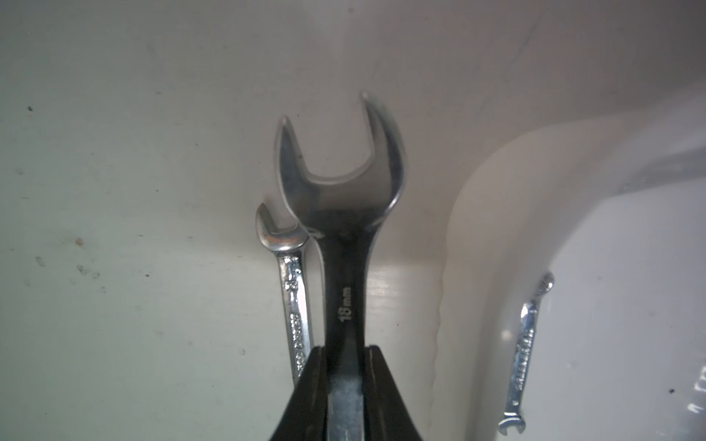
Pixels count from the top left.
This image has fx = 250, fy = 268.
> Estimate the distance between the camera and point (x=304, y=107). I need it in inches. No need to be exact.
4 in
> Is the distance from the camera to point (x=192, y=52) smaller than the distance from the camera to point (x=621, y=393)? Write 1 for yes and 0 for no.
1
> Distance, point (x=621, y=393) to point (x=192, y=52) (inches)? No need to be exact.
10 in
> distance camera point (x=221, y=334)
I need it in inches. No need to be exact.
5 in
